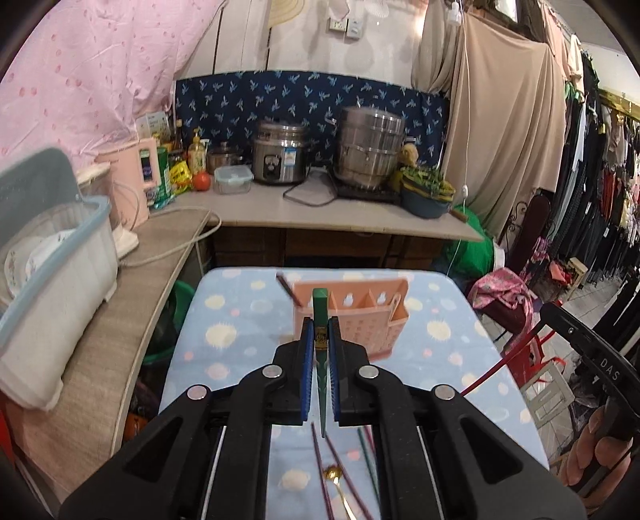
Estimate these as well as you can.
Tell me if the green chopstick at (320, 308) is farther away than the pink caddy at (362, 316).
No.
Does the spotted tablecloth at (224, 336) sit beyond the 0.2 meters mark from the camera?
Yes.
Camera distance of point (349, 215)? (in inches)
Approx. 33.4 inches.
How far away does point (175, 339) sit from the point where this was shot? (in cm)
Approx. 64.7 centimeters.
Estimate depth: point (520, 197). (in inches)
Approx. 44.5 inches.
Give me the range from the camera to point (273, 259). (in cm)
Approx. 97.2 centimeters.
